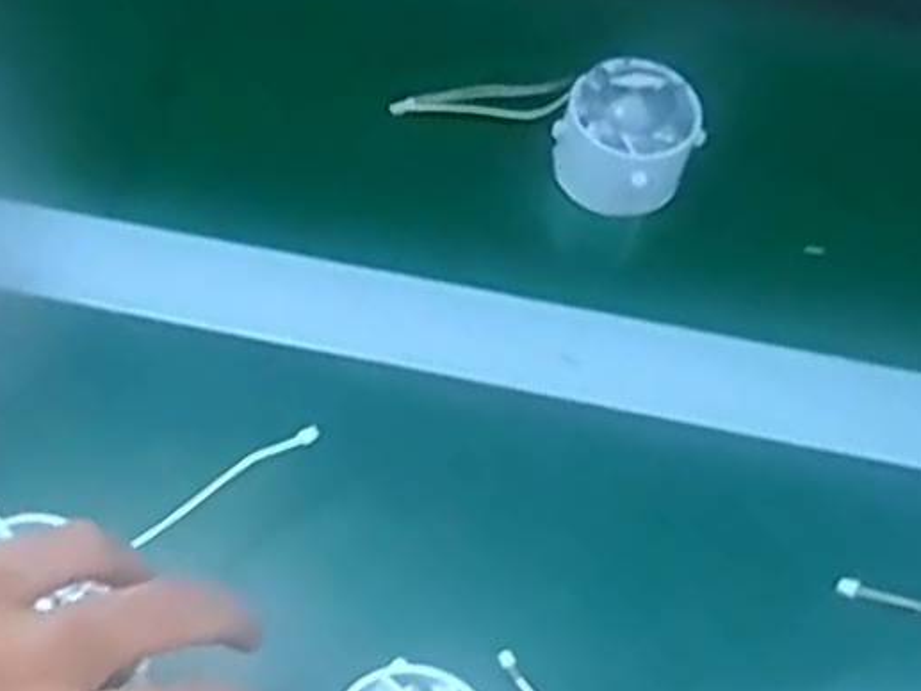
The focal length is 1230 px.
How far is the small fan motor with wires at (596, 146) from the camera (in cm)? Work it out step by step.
Opposite edges: (422, 93), (658, 211)
Physical span ~ 10.4 cm
Span in the image = sqrt((658 - 422)**2 + (211 - 93)**2) = 264 px
Depth = focal length * physical span / span in the image = 1230 * 10.4 / 264 = 48.5 cm
